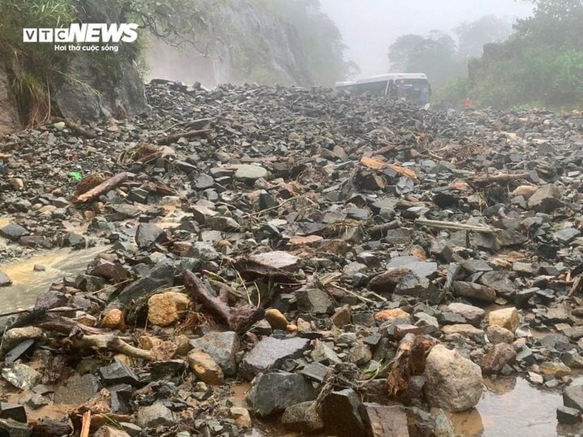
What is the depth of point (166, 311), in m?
3.107
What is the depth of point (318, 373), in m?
2.422
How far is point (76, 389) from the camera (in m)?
2.418
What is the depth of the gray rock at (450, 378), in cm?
238.5
